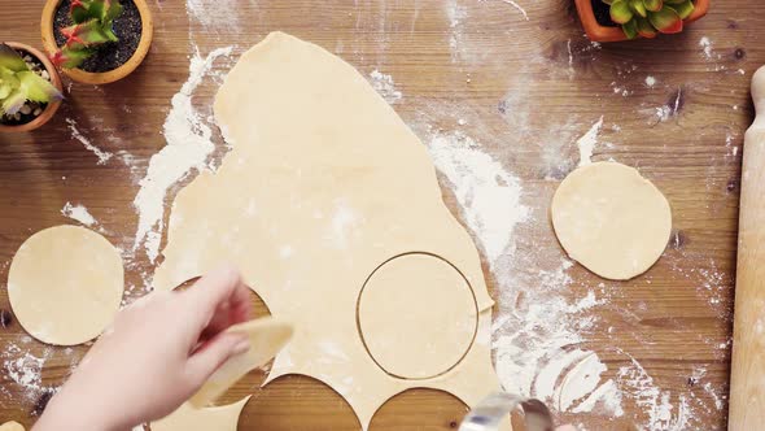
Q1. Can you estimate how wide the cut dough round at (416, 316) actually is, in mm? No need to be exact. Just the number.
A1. 95

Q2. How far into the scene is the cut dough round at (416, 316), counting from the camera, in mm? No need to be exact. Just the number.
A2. 893

